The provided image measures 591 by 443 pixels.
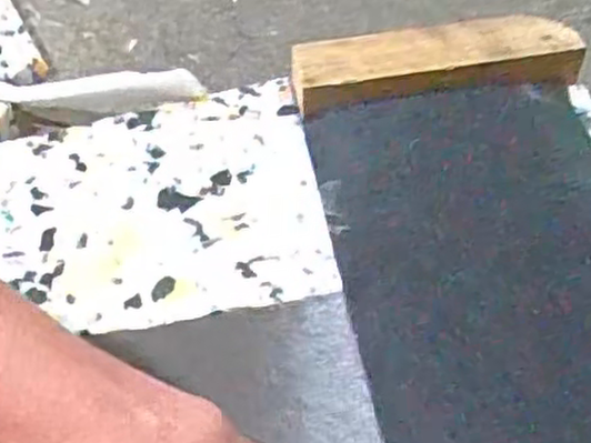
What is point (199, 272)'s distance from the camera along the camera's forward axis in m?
0.428

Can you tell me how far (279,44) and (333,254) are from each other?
24.3 centimetres

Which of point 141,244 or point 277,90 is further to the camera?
point 277,90

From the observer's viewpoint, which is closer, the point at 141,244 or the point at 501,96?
the point at 141,244

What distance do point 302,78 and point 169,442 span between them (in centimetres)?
27.0

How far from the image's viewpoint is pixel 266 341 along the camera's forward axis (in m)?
0.407

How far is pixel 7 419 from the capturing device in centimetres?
25.5

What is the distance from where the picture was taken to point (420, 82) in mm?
491

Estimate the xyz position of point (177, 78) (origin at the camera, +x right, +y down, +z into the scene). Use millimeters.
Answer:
(-73, -88, 503)

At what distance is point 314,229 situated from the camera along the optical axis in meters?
0.445

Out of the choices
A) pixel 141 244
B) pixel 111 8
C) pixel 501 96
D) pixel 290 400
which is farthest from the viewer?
pixel 111 8

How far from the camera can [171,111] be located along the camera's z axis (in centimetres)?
51.0

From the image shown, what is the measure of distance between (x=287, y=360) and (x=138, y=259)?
9.9 centimetres

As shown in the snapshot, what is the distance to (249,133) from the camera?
0.492 m

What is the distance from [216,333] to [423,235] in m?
0.121

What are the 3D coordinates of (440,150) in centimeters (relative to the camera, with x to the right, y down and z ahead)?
(8.2, -4.0, 46.7)

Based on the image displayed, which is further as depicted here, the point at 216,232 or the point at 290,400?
the point at 216,232

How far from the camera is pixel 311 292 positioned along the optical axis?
422 mm

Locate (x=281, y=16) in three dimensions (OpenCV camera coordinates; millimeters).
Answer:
(-11, -161, 640)

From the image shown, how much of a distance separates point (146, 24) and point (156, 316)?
1.004ft

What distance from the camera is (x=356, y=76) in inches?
19.26

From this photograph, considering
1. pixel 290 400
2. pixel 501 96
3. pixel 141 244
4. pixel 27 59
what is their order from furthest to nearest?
pixel 27 59 → pixel 501 96 → pixel 141 244 → pixel 290 400

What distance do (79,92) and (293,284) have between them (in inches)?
7.99
